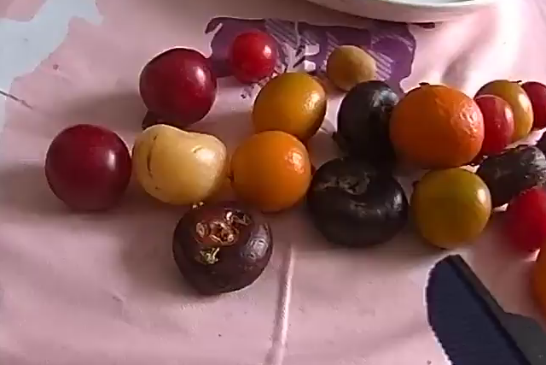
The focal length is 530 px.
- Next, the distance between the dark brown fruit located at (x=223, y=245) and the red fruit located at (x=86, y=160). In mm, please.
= 69
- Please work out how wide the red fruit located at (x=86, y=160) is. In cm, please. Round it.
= 4
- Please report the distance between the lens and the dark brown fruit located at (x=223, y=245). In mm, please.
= 203
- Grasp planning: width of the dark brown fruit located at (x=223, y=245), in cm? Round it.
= 4
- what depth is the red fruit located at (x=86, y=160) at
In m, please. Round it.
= 0.22
